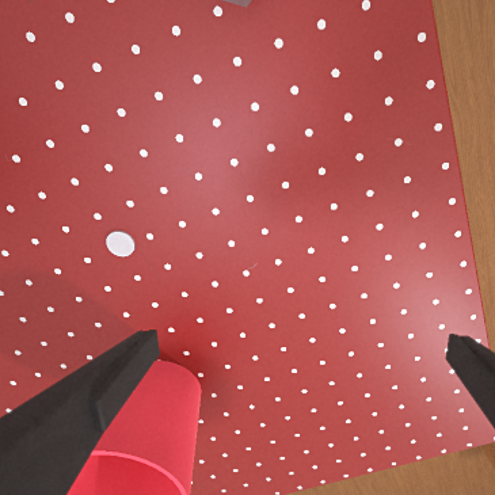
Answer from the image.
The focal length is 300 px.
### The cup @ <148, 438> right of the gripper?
No.

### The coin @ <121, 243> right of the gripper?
No.

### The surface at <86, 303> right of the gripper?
No.

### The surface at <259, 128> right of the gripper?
No.

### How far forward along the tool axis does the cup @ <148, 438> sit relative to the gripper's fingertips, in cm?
5.8 cm.

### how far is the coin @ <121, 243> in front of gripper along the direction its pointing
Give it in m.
0.110 m.

